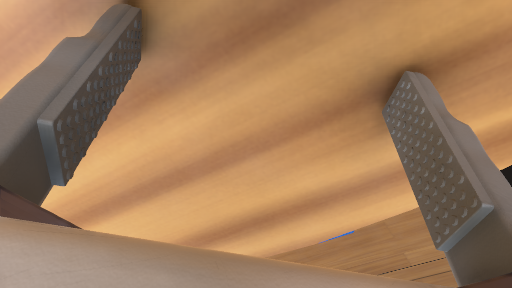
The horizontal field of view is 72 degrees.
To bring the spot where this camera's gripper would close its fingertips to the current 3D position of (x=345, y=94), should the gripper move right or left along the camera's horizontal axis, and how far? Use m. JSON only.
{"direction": "right", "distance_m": 0.033}

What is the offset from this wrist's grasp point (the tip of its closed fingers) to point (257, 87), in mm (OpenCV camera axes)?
(-6, 7, 11)

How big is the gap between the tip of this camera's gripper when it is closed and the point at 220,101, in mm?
31

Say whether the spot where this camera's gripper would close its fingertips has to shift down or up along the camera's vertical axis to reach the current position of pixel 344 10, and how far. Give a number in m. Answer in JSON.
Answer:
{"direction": "up", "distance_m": 0.018}

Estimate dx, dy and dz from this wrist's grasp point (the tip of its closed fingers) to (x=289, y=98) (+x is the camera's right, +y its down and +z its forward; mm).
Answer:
(8, 12, 14)

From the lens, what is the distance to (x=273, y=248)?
0.235 meters

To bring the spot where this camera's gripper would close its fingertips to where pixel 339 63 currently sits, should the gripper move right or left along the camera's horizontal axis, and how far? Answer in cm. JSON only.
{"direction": "right", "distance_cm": 2.8}

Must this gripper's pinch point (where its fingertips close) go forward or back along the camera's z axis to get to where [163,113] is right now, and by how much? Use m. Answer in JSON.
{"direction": "forward", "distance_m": 0.021}

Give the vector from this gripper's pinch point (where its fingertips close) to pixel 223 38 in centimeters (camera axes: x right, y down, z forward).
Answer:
(-2.0, -1.0, -0.4)

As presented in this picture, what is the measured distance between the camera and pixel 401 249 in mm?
1674

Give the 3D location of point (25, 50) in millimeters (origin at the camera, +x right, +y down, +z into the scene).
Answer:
(-95, -39, 145)

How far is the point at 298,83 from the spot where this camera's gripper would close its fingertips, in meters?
0.016

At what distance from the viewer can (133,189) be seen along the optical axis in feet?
0.656

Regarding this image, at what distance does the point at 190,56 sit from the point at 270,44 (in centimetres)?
3.3

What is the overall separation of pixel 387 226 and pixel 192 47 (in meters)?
1.597

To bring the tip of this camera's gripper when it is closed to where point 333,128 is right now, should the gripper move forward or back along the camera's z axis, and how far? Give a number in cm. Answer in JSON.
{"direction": "forward", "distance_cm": 2.4}

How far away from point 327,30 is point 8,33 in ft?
0.416

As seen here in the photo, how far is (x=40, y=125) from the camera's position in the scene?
0.077m

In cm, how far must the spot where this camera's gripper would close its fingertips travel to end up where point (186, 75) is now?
3.8

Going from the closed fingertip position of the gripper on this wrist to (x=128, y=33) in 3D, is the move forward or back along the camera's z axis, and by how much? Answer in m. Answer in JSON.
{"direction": "back", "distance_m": 0.025}
